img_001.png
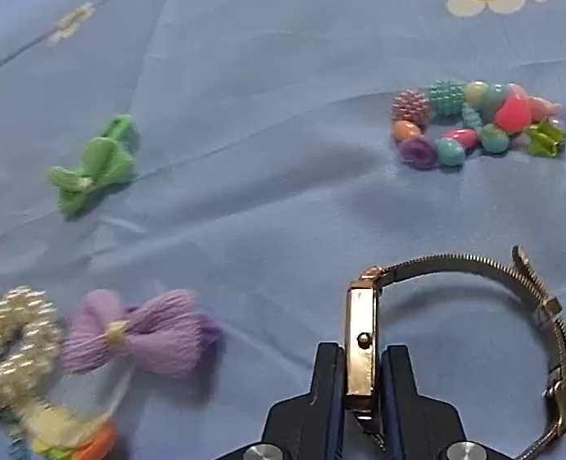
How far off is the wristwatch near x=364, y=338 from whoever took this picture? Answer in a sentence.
It's roughly 116 millimeters from the lens.
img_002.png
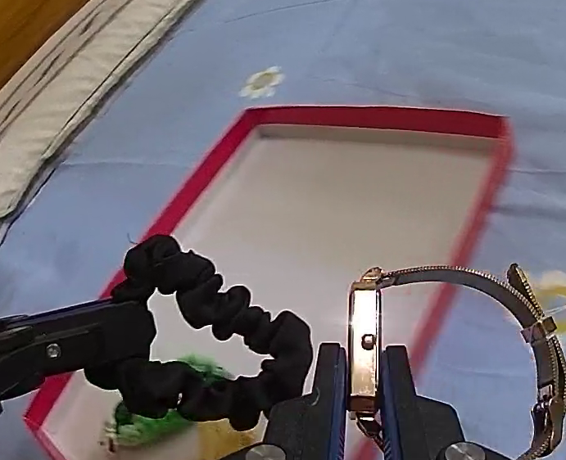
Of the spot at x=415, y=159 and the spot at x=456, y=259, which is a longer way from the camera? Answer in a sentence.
The spot at x=415, y=159 is farther.
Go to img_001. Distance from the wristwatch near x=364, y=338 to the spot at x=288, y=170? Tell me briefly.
Looks like 84 millimeters.
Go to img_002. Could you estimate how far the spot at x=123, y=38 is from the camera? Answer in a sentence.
It's roughly 656 millimeters from the lens.
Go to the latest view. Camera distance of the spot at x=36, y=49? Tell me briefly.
Approximately 902 millimeters.
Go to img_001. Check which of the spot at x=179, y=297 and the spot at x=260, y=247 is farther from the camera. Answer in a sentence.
The more distant is the spot at x=260, y=247.
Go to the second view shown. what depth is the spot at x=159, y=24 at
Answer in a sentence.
The spot at x=159, y=24 sits about 678 millimeters away.
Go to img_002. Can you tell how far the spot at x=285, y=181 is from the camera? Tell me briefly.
Estimated at 352 millimeters.
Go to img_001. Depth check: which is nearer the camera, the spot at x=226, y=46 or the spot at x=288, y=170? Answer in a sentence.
The closer one is the spot at x=288, y=170.
